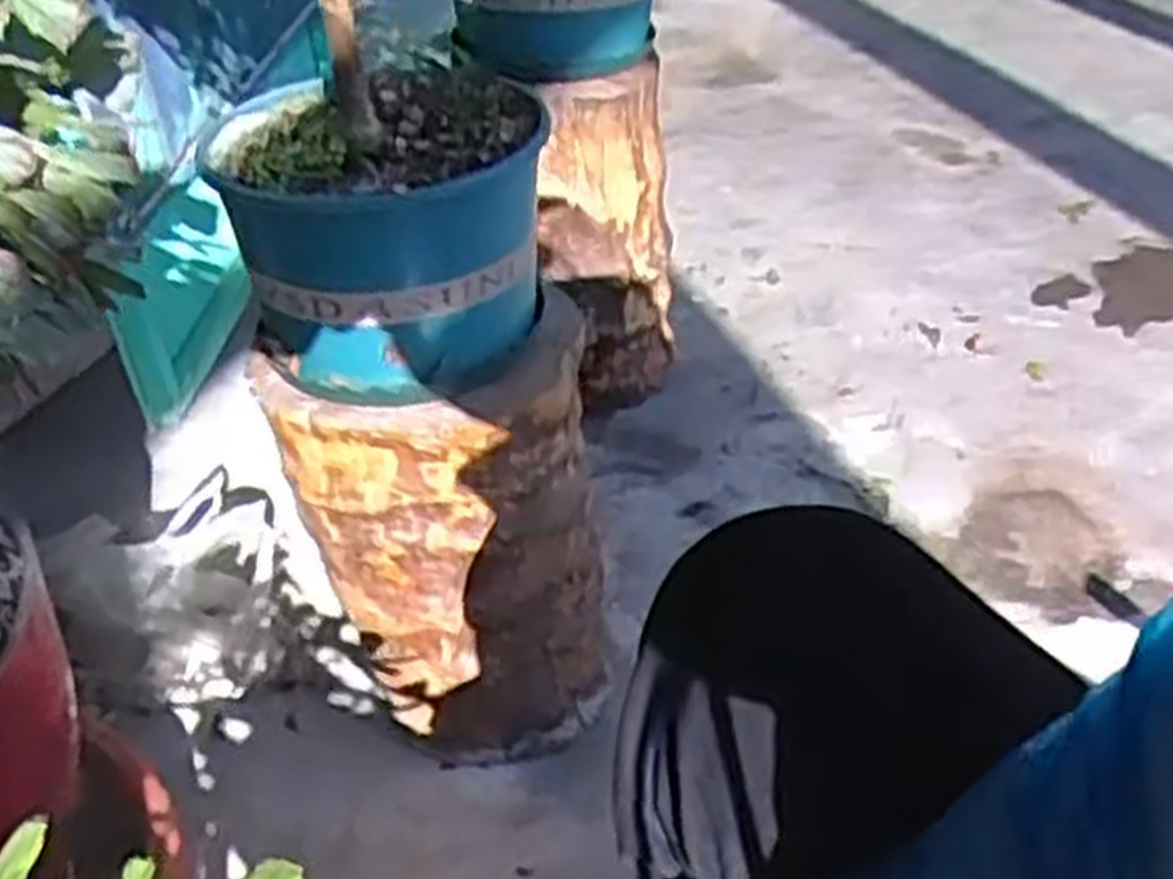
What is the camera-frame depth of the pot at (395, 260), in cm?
78.4
